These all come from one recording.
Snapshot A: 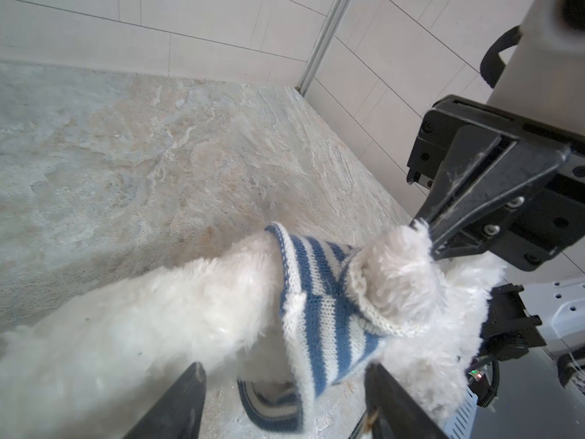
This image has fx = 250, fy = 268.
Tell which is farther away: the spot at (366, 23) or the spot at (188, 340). the spot at (366, 23)
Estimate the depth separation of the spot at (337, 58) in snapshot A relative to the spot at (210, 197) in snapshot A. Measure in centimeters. 39.4 centimetres
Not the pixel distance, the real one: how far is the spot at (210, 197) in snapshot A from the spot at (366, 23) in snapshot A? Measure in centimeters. 67.2 centimetres
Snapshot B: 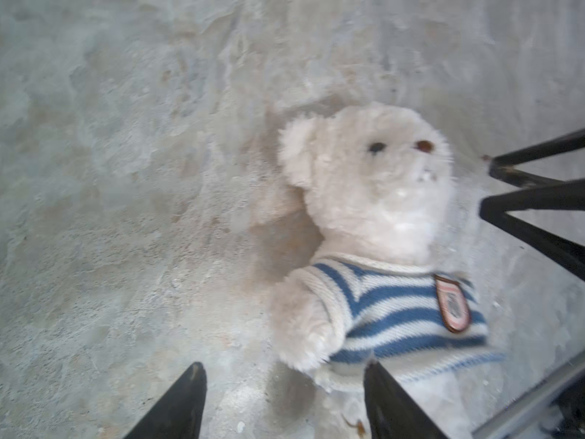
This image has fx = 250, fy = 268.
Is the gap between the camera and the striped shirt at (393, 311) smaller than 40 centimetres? yes
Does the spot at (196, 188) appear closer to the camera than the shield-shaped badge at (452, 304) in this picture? no
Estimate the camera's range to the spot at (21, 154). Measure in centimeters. 19.8 centimetres
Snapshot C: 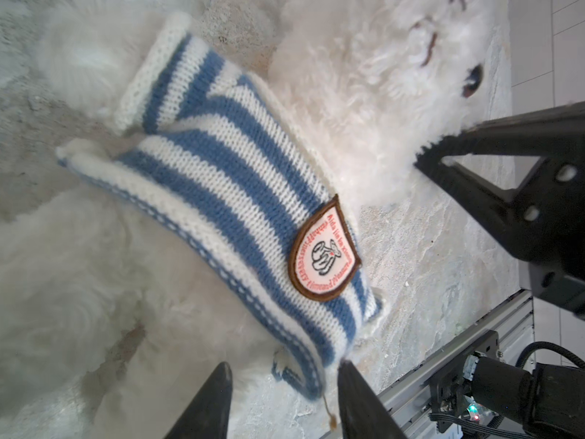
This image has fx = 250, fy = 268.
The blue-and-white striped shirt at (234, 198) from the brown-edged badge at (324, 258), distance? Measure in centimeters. 4.3 centimetres
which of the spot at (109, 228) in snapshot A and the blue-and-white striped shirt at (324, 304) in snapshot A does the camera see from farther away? the spot at (109, 228) in snapshot A
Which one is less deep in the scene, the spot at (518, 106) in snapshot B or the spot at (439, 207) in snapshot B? the spot at (439, 207) in snapshot B
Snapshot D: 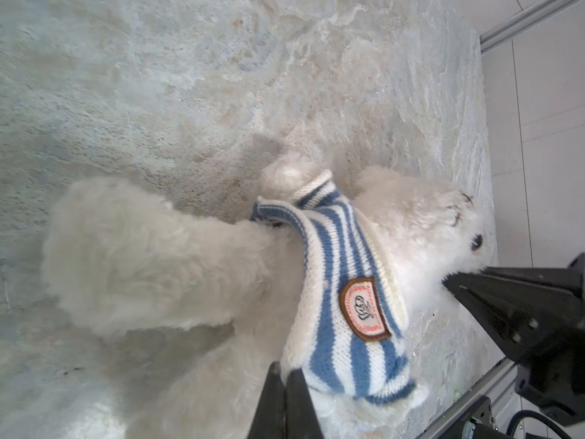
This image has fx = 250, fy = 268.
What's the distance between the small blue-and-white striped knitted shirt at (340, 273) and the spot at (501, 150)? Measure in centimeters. 75.1 centimetres
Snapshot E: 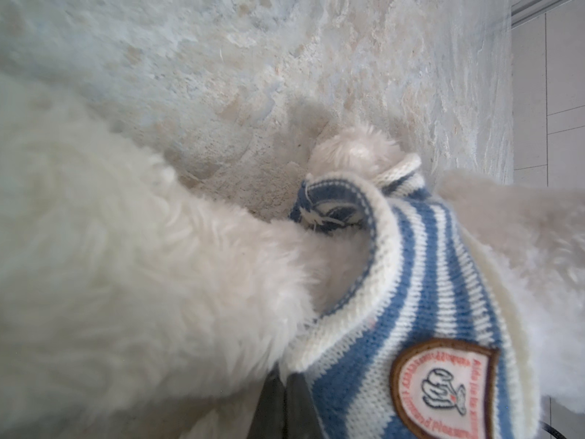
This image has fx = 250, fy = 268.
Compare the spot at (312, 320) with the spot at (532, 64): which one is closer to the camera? the spot at (312, 320)
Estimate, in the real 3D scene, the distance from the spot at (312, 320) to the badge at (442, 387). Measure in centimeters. 4.9 centimetres
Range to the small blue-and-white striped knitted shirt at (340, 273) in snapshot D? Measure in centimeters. 11.4 centimetres
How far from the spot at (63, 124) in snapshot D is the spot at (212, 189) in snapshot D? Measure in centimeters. 9.4 centimetres
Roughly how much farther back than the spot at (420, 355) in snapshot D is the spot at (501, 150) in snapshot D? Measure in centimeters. 29.3 centimetres
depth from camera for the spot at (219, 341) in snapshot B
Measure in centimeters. 21.6 centimetres
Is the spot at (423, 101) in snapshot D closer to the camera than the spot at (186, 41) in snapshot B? no
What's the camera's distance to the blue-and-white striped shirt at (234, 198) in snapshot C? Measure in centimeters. 8.7 centimetres
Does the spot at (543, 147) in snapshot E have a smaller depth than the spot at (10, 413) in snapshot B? no
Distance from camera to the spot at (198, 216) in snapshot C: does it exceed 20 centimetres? no
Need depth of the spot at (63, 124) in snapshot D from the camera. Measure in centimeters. 14.5 centimetres
